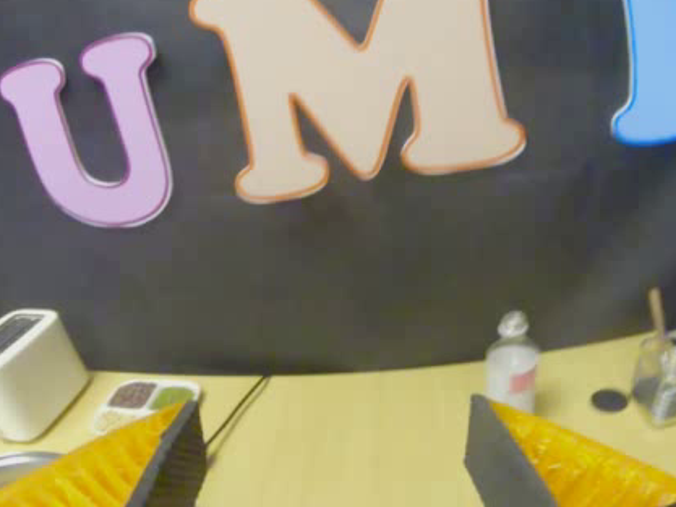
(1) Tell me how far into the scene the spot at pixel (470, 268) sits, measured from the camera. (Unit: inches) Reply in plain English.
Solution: In camera coordinates, the spot at pixel (470, 268) has a depth of 24.2 inches.
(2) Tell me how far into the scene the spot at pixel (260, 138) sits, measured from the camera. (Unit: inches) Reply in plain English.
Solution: In camera coordinates, the spot at pixel (260, 138) has a depth of 22.1 inches.
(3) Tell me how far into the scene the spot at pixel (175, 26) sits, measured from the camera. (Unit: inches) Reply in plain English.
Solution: In camera coordinates, the spot at pixel (175, 26) has a depth of 19.9 inches.
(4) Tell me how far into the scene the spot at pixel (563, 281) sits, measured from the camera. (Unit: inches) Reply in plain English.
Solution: In camera coordinates, the spot at pixel (563, 281) has a depth of 24.1 inches.
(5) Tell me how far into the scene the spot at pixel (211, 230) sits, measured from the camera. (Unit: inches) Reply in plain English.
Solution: In camera coordinates, the spot at pixel (211, 230) has a depth of 24.8 inches.
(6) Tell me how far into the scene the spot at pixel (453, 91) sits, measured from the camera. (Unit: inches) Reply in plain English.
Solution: In camera coordinates, the spot at pixel (453, 91) has a depth of 20.3 inches.
